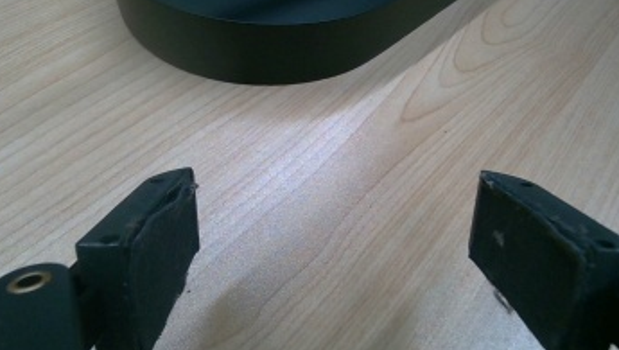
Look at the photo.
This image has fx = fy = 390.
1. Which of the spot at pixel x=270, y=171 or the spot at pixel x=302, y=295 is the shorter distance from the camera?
The spot at pixel x=302, y=295.
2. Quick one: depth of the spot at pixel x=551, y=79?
18.6 cm.
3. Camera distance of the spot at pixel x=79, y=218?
12.7 cm.
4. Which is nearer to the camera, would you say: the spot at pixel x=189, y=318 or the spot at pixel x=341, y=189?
The spot at pixel x=189, y=318.
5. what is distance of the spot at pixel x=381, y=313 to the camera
12.0 cm.
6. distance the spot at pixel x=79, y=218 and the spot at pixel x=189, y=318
5.2 cm.
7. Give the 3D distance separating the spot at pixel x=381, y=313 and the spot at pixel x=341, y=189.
4.5 cm.
